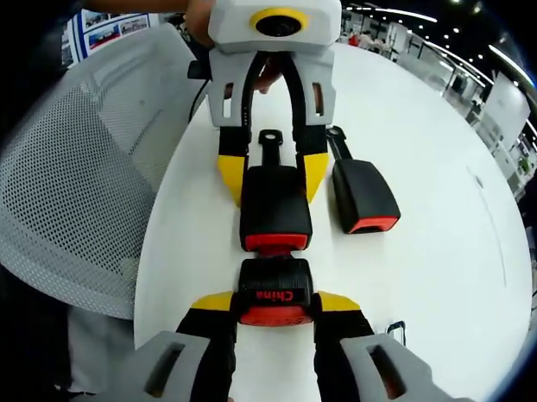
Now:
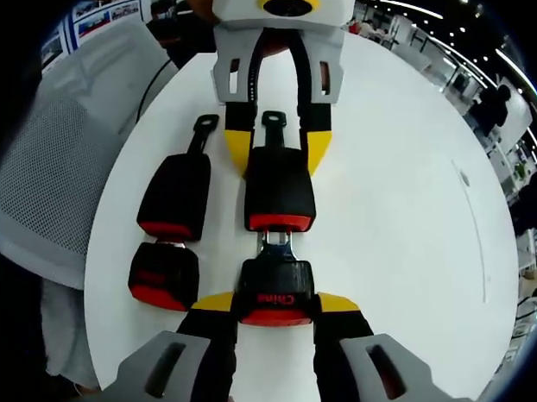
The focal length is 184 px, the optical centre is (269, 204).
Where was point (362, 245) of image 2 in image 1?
[420, 241]
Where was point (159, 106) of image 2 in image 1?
[207, 117]
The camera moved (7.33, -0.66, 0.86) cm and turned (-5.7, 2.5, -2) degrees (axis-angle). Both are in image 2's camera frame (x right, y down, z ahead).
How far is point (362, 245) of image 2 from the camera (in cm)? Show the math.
In image 1: (420, 241)
Lens distortion: too large to triangulate
Depth by eye ≈ 15.2 cm
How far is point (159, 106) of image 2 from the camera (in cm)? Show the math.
In image 1: (207, 117)
Lens distortion: too large to triangulate
Depth by eye ≈ 22.3 cm
